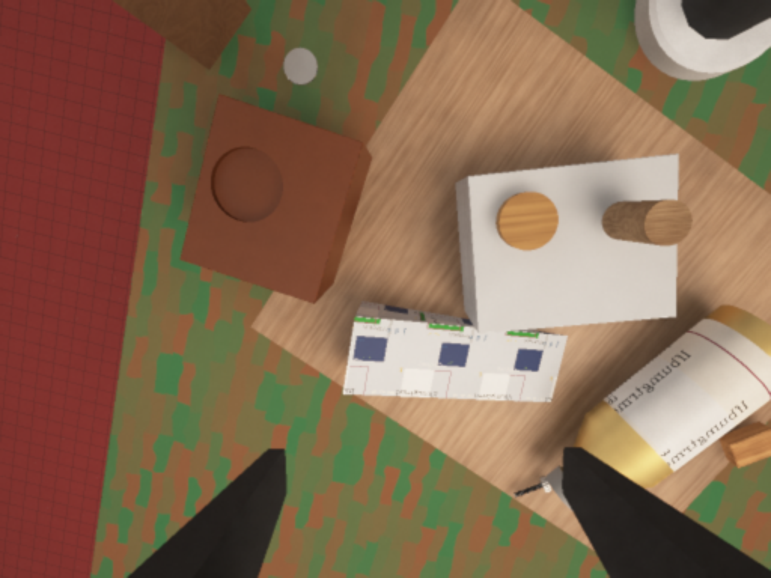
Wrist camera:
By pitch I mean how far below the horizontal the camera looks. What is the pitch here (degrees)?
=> 79
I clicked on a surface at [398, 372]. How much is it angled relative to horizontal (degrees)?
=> 17
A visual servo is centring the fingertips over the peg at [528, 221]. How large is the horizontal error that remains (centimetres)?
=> 10
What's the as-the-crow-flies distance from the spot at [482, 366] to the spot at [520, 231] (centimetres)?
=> 12
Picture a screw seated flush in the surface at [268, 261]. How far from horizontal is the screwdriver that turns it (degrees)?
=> 90
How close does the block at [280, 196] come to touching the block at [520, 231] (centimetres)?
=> 6
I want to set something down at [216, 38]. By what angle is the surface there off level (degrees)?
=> 90
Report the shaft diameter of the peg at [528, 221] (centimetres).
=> 3
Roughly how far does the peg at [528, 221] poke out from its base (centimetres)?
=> 1
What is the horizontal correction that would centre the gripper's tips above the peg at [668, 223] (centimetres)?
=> 15
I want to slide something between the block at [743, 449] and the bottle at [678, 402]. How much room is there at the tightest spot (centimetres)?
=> 4
